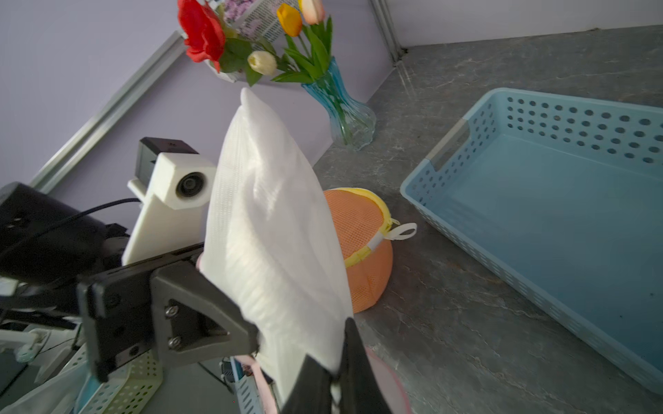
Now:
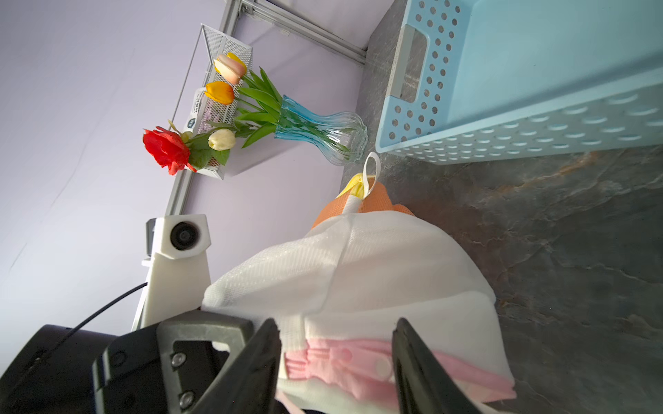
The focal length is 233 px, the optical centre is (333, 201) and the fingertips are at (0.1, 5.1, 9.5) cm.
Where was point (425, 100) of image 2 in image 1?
[443, 175]
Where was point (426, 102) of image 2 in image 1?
[442, 176]
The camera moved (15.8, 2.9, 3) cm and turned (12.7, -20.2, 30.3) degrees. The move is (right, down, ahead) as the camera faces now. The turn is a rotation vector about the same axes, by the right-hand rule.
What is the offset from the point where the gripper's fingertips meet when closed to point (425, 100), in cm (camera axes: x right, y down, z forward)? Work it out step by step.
In image 1: (443, 175)
Lens distortion: small
With the camera's turn undone = (443, 175) rotated by (-12.7, 20.2, -30.3) degrees = (535, 137)
Parallax in x = 535 − 425 = 110 px
Pixels from centre = 535 − 333 = 202 px
Depth = (focal length × move right − pixels from centre × move ahead) / parallax = (233 × 15.8 − 202 × 3) / 110 = (3681.4 − 606) / 110 = 3075.4 / 110 = 28.0 cm
Right of the camera ≈ 11.1 cm
Down from the camera ≈ -11.2 cm
From the fingertips = (right, down, depth) − fingertips = (11.1, -11.2, 28.0) − (0.1, 5.1, 9.5) = (11.0, -16.3, 18.5) cm
If I closed now, would that point be between the fingertips? no
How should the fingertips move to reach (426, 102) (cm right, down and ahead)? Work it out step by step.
In image 1: (442, 176)
Lens distortion: small
With the camera's turn undone = (442, 176) rotated by (-12.7, 20.2, -30.3) degrees = (535, 138)
Parallax in x = 535 − 426 = 109 px
Pixels from centre = 535 − 333 = 202 px
Depth = (focal length × move right − pixels from centre × move ahead) / parallax = (233 × 15.8 − 202 × 3) / 109 = (3681.4 − 606) / 109 = 3075.4 / 109 = 28.2 cm
Right of the camera ≈ 11.3 cm
Down from the camera ≈ -11.1 cm
From the fingertips = (right, down, depth) − fingertips = (11.3, -11.1, 28.2) − (0.1, 5.1, 9.5) = (11.2, -16.2, 18.7) cm
If I closed now, would that point be between the fingertips? no
